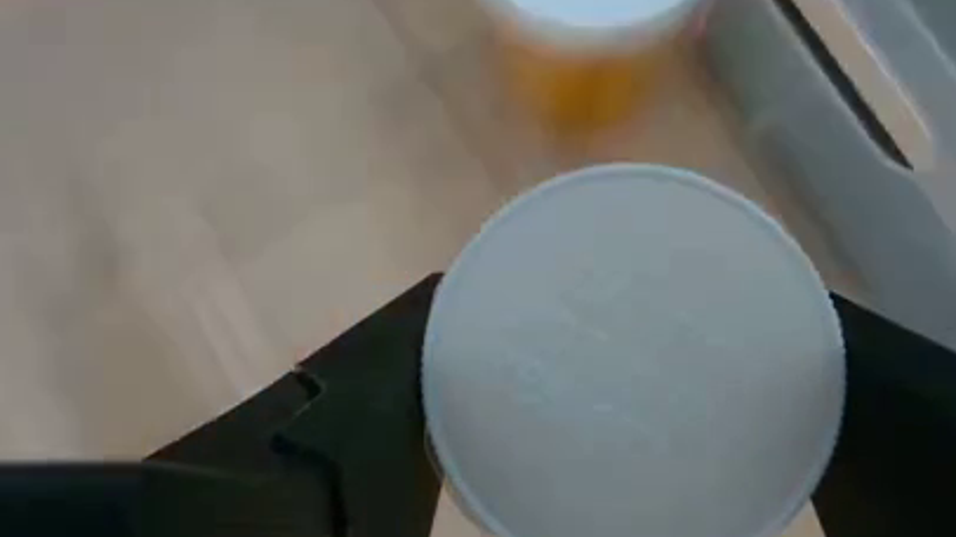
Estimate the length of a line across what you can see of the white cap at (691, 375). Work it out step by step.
True span ≈ 4.5 cm
Endpoints: (422, 375), (844, 375)
Span in the image = 844 − 422 = 422 px
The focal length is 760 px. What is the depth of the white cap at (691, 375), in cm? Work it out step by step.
Depth = focal length × true span ÷ span in the image = 760 × 4.5 ÷ 422 = 8.1 cm
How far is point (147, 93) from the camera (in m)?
0.203
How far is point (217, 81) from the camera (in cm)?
20.3
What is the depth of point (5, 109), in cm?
20.4
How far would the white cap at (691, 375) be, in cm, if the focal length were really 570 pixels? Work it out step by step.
Depth = focal length × true span ÷ span in the image = 570 × 4.5 ÷ 422 = 6.1 cm
